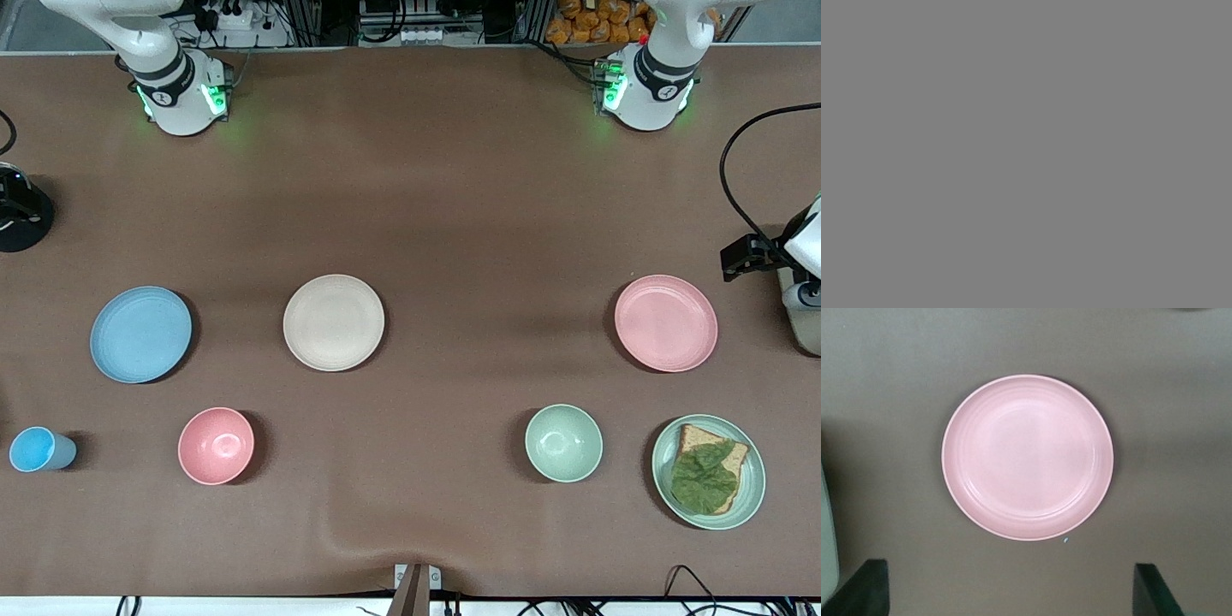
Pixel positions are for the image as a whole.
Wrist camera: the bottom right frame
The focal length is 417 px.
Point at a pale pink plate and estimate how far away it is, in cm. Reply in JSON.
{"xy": [1027, 458], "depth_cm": 50.2}
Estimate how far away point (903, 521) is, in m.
0.53
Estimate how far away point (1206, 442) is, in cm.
49.6
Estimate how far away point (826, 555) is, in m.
0.49
